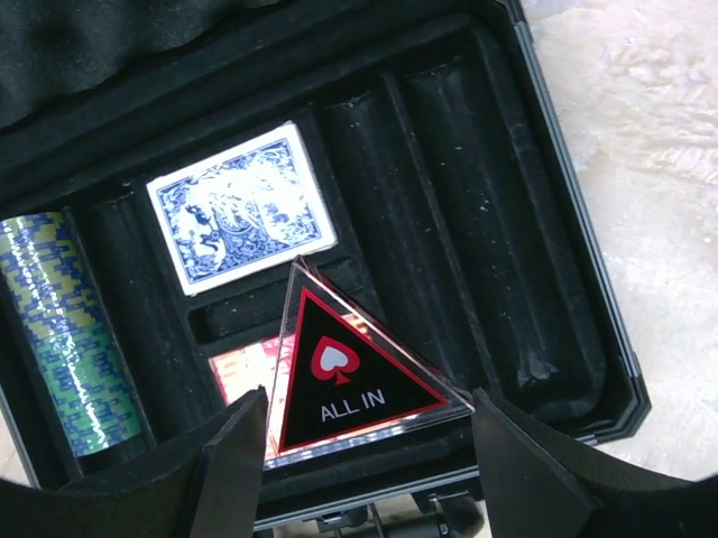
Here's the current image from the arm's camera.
Prompt: I'd like the distance from the camera to the point at (515, 154).
Response: About 22 centimeters

Prompt: I'd like the distance from the camera to the point at (321, 462).
Response: About 26 centimeters

Prompt: I'd like the distance from the camera to the point at (643, 182).
Response: About 25 centimeters

Prompt: I'd like the distance from the camera to the point at (670, 104).
Response: About 24 centimeters

